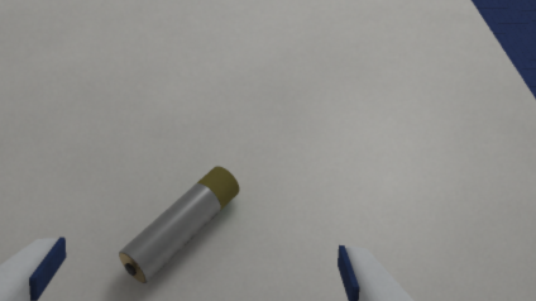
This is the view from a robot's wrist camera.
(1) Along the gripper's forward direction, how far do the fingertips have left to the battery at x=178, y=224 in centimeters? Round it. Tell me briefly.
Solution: About 3 cm along the axis.
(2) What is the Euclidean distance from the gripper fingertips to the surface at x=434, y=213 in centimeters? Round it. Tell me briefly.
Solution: 10 cm away.
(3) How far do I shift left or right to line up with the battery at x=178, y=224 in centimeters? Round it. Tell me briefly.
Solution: 1 cm to the left.
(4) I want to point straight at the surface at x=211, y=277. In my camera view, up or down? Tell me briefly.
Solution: Needs to go down.
